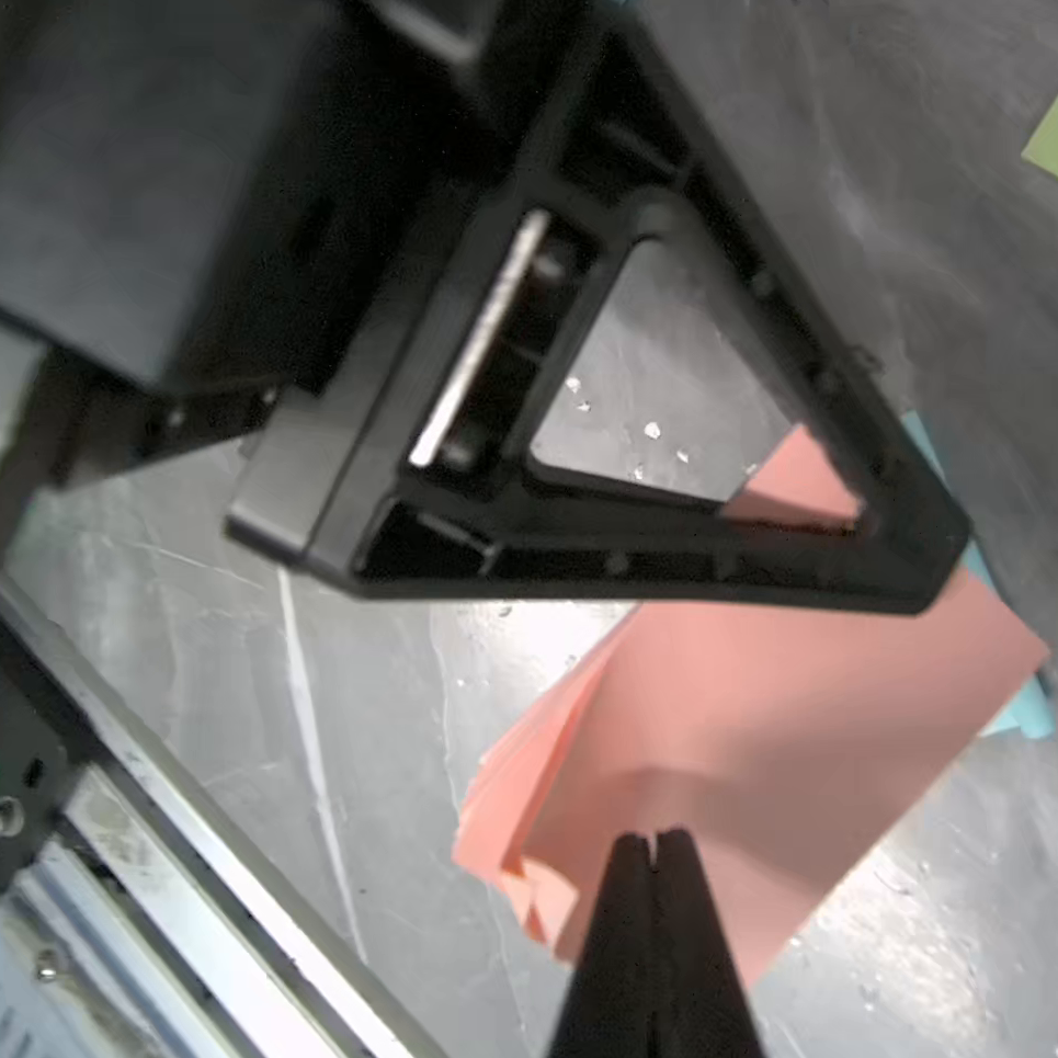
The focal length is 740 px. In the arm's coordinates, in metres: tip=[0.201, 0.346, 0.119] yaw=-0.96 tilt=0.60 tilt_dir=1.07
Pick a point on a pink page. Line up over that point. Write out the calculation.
Pink page: pixel (771, 728)
Where the gripper would land: (754, 686)
Gap right in the picture ~ 0.016 m
Gap up in the picture ~ 0.014 m, after correcting for the viewing angle (in raw pixels, the point is below the landing spot)
Picture right, in the arm's axes = (cos(yaw), sin(yaw)) = (cos(-0.96), sin(-0.96)) = (0.574, -0.819)
Picture up, in the arm's axes = (-sin(yaw), cos(yaw)) = (0.819, 0.574)
Move = gap right * picture right + gap up * picture up = 0.016 * (0.574, -0.819) + 0.014 * (0.819, 0.574) = (0.021, -0.005) m
New position = tip + move = (0.201, 0.346) + (0.021, -0.005) = (0.222, 0.341) m
Length of the move = sqrt(0.021**2 + (-0.005)**2) = 0.022 m
Lined up before the move (within 0.02 m)? 0.022 >= 0.02, so no
